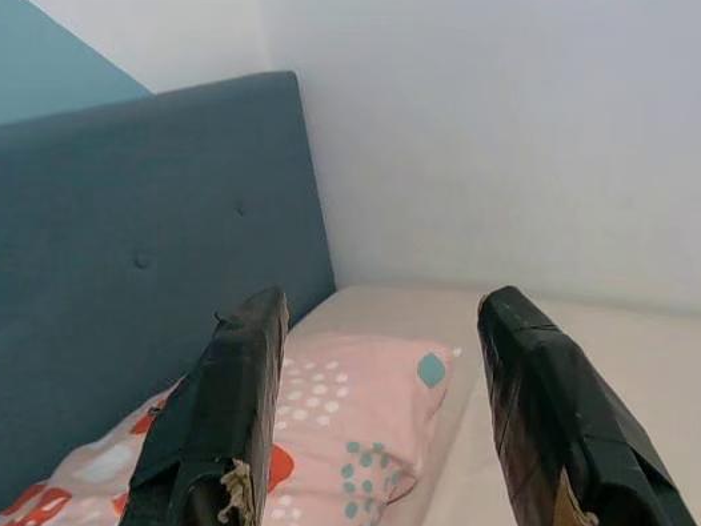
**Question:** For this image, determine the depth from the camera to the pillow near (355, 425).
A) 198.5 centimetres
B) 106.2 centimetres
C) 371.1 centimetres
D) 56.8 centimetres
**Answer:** D) 56.8 centimetres

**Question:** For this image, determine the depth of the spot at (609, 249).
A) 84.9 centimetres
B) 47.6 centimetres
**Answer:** A) 84.9 centimetres

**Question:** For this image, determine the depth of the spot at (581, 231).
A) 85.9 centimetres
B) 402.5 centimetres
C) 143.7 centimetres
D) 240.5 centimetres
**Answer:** A) 85.9 centimetres

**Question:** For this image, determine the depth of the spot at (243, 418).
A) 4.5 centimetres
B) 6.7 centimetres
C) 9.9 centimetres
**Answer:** B) 6.7 centimetres

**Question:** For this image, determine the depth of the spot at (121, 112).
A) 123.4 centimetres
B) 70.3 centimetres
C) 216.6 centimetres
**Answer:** B) 70.3 centimetres

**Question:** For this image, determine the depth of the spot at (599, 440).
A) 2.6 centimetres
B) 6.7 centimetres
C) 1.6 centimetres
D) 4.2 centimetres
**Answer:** B) 6.7 centimetres

